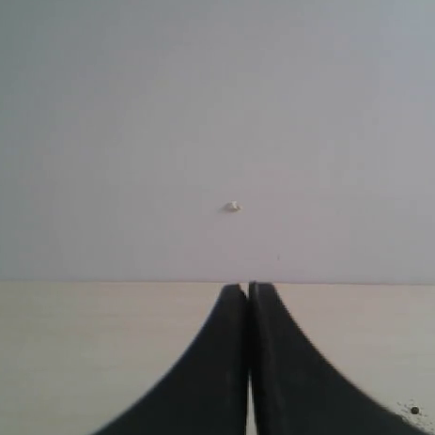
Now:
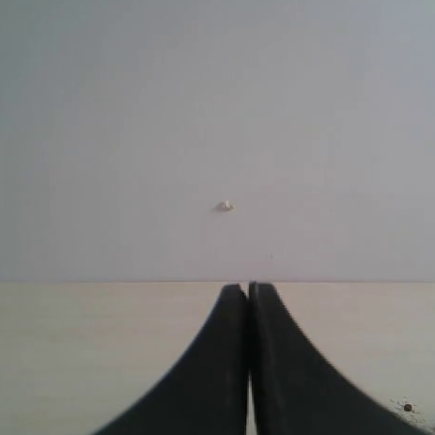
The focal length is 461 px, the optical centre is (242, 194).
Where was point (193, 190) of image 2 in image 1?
[198, 191]
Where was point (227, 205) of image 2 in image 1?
[234, 206]
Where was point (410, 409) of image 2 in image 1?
[417, 411]
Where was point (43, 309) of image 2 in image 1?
[49, 309]
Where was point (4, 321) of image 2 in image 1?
[10, 321]
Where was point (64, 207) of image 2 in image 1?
[70, 207]
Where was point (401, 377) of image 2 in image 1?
[408, 380]
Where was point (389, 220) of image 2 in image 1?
[395, 222]
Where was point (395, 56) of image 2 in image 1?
[402, 57]
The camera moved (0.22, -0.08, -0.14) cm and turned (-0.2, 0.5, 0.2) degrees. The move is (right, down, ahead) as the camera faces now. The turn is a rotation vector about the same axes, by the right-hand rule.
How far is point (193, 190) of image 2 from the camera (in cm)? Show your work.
In image 1: (198, 191)
Lens distortion: small
Corrected for the turn = (198, 191) rotated by (0.2, -0.5, -0.2) degrees = (194, 190)
Shift in x = 194 - 193 = 1 px, too small to triangulate
Depth ~ 67.5 cm
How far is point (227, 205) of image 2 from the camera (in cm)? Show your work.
In image 1: (234, 206)
Lens distortion: small
Corrected for the turn = (234, 206) rotated by (0.2, -0.5, -0.2) degrees = (230, 204)
Shift in x = 230 - 227 = 3 px, too small to triangulate
Depth ~ 69.3 cm
